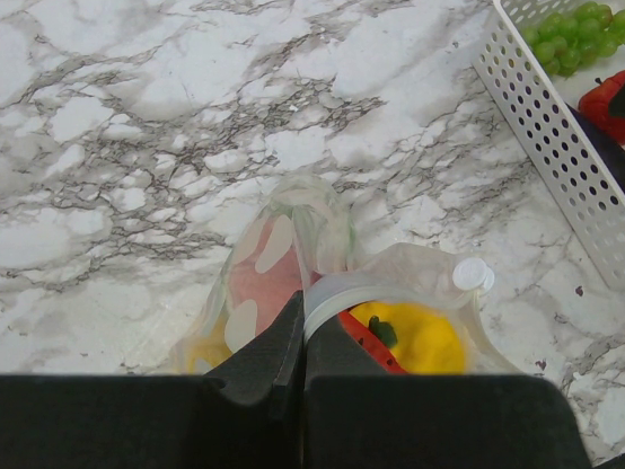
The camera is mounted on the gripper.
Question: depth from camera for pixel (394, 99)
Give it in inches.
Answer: 17.3 inches.

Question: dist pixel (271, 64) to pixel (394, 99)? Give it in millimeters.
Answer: 127 millimeters.

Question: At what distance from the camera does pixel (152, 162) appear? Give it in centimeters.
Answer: 41.7 centimeters.

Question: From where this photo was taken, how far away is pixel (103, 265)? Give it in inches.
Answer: 15.4 inches.

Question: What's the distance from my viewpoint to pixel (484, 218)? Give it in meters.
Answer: 0.411 meters.

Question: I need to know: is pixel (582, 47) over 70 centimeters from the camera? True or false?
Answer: False.

